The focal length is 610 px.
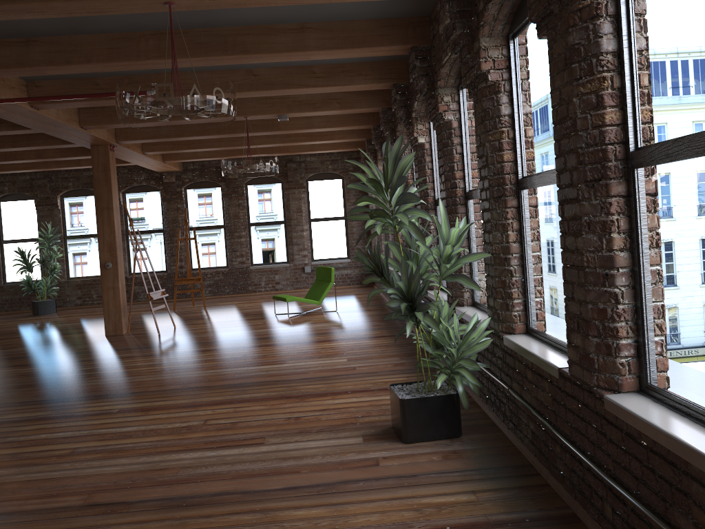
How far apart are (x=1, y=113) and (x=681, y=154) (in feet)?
23.6

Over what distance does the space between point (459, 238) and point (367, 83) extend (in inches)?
143

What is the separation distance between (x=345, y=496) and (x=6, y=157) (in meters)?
10.4

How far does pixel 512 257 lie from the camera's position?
4109 millimetres

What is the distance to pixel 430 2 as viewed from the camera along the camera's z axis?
17.4ft

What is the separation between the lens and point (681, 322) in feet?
7.67

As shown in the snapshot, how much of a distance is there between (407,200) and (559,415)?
1571 mm

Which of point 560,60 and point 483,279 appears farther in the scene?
point 483,279

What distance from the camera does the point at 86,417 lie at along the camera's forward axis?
17.5 ft

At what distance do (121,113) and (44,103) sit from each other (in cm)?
360

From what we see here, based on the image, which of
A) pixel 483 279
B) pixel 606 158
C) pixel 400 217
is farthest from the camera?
pixel 483 279

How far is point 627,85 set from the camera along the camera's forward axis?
2.60m

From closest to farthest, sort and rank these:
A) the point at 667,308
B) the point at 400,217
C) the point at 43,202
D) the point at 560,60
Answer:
the point at 667,308
the point at 560,60
the point at 400,217
the point at 43,202

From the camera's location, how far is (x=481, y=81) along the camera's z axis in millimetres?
4251

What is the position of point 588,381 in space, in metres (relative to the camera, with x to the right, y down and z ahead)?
(1.09, 0.67, 2.81)

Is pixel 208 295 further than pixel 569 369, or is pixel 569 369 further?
pixel 208 295

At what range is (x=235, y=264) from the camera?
48.5 feet

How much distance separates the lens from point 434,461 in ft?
12.5

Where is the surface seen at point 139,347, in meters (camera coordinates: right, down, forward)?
(-3.01, 1.57, 8.61)

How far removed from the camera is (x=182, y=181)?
14.6 meters

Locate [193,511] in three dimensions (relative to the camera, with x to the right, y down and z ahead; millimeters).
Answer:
(-874, 1509, 3346)

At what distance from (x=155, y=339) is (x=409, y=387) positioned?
5.84 m
